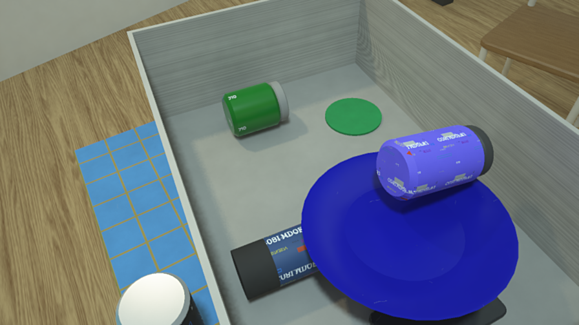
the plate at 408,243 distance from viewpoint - 46.7 cm
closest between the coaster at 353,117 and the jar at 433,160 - the jar
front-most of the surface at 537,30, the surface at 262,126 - the surface at 262,126
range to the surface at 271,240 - 48.6 cm
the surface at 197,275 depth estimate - 52.8 cm
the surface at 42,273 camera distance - 152.4 cm
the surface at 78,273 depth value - 151.7 cm
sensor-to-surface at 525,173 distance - 51.2 cm
